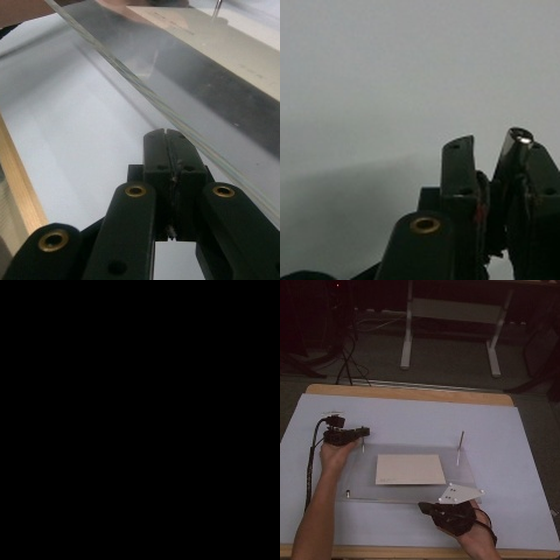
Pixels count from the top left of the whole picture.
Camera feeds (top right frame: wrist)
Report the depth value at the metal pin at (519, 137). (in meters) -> 0.093
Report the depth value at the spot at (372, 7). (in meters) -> 0.190
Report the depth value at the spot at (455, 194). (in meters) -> 0.079
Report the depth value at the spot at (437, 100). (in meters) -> 0.171
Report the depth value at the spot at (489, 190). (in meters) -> 0.091
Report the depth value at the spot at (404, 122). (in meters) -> 0.154
